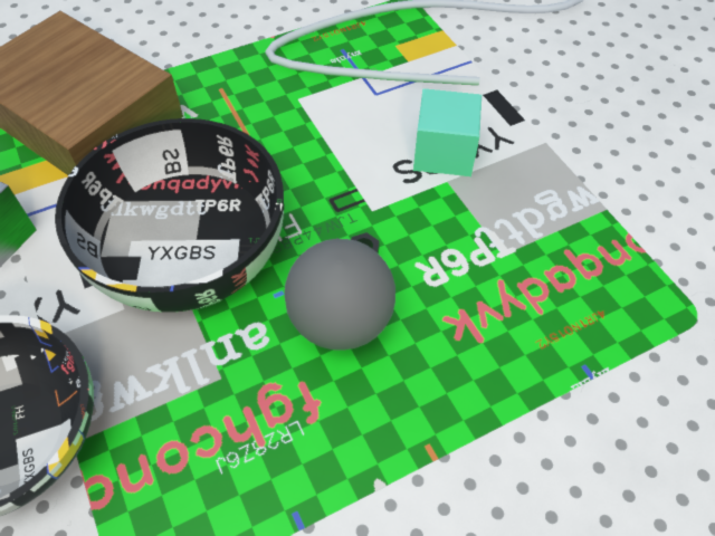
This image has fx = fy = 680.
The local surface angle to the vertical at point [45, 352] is 35°.
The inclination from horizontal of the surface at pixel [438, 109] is 0°.
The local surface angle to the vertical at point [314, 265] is 65°.
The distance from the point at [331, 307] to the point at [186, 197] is 17.3 centimetres.
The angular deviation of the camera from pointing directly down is 34°.
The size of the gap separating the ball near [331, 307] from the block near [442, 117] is 10.6 centimetres.
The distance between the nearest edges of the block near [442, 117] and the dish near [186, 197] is 10.1 centimetres.
